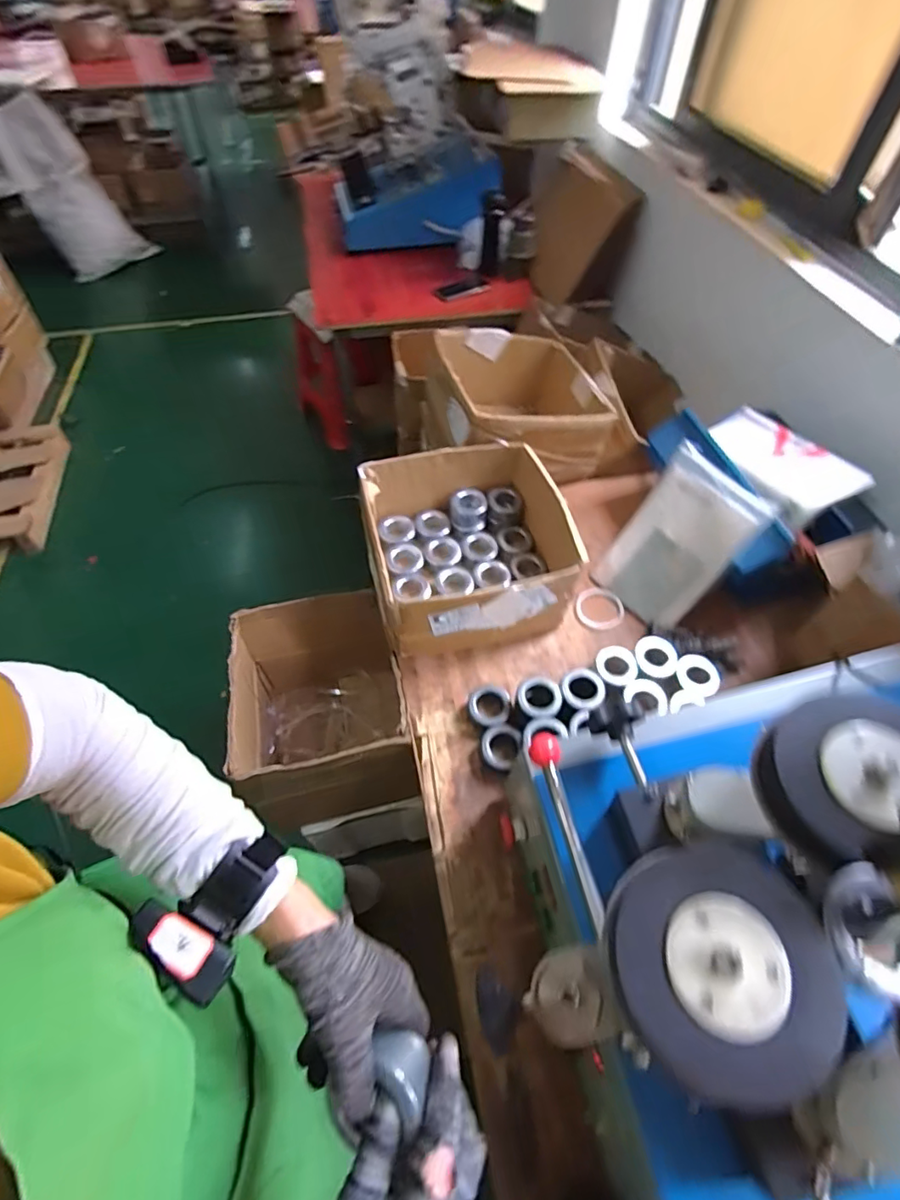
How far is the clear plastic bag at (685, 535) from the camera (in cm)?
94.8
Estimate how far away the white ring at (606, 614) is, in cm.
100.4
